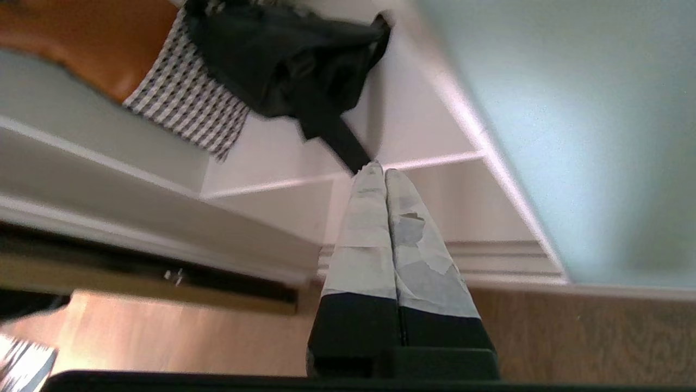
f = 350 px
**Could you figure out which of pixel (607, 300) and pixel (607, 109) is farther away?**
pixel (607, 300)

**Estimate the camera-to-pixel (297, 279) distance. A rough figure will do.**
1.05 metres

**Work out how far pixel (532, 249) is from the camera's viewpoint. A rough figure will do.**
0.79 metres

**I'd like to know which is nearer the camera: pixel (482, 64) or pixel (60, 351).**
pixel (482, 64)

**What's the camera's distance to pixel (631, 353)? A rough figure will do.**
0.68 metres

